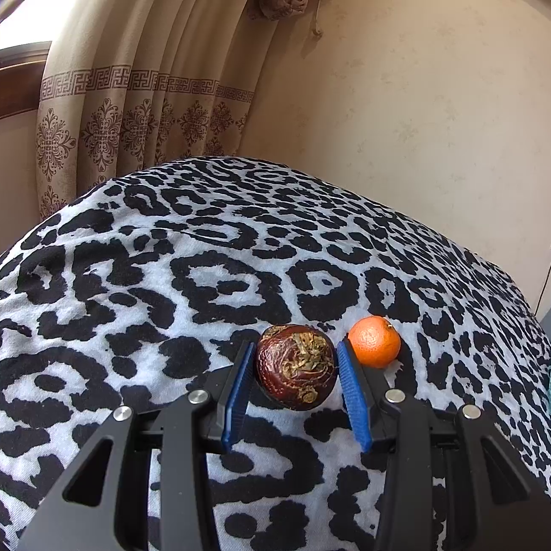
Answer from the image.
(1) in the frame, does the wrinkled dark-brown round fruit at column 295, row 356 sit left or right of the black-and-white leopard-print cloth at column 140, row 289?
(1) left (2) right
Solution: (2) right
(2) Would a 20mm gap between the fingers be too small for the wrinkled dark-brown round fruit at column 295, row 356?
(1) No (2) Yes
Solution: (2) Yes
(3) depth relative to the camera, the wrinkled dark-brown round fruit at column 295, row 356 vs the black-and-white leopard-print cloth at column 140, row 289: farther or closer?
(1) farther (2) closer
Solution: (2) closer
